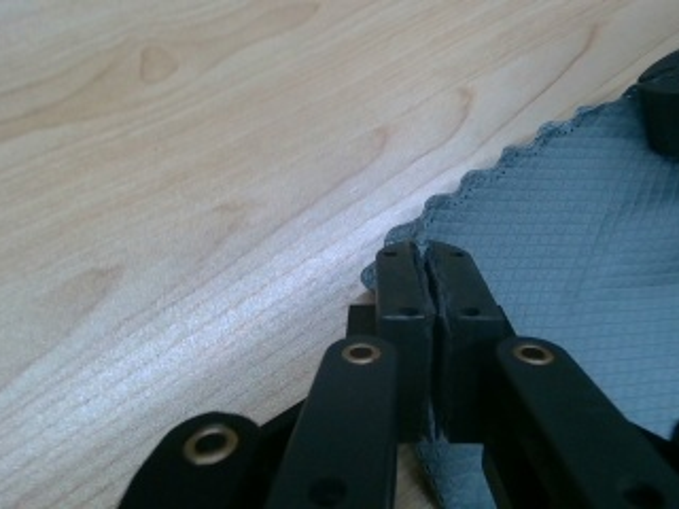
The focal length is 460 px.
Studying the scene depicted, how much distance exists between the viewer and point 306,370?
0.360ft

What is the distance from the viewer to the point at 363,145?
0.14m

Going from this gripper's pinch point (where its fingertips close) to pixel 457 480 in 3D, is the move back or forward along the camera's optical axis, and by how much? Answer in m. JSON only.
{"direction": "back", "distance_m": 0.027}

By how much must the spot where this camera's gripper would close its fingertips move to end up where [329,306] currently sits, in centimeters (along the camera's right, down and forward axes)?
(-2.0, 0.5, 0.4)

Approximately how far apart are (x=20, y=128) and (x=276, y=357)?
9.8cm

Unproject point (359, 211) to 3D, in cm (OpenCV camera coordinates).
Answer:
(0.6, -1.2, 12.8)

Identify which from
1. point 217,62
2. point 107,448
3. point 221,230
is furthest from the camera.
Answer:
point 217,62

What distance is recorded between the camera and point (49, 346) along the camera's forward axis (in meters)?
0.11

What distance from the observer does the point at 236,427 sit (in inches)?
2.43

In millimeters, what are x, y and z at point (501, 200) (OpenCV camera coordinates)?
(41, -14, 114)

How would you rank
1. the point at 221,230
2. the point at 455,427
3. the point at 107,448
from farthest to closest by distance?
the point at 221,230, the point at 107,448, the point at 455,427

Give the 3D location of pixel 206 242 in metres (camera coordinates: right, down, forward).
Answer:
(-0.034, -0.003, 0.122)

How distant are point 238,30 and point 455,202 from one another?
9.6 cm

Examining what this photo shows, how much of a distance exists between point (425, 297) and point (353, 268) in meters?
0.04

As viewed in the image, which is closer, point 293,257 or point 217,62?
point 293,257

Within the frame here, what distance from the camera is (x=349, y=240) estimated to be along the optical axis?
0.407ft

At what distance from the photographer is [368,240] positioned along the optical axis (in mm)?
124

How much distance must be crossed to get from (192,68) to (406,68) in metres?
0.07

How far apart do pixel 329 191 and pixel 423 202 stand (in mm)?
26

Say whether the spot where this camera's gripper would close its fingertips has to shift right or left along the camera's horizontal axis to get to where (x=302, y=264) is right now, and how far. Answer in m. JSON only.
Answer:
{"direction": "left", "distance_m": 0.028}

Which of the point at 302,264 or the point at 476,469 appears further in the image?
the point at 302,264

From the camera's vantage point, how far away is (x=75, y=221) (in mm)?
123

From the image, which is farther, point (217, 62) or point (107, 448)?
point (217, 62)

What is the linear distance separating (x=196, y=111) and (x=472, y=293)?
0.10 metres

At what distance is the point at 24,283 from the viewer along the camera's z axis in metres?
0.12

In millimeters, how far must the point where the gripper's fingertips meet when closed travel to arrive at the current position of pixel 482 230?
22

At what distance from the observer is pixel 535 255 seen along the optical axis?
107 mm
